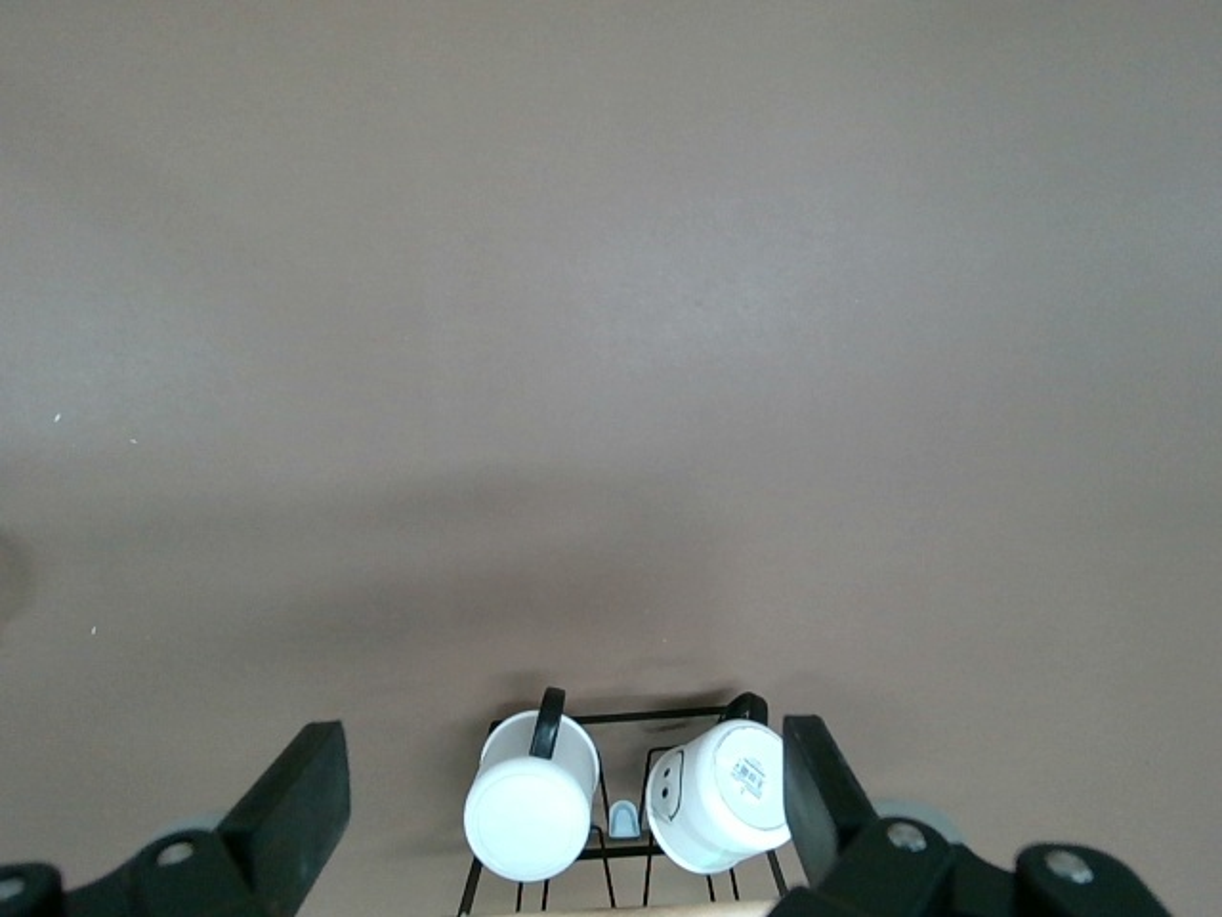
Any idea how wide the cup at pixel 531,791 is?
About 8.4 centimetres

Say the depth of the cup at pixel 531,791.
About 50.9 centimetres

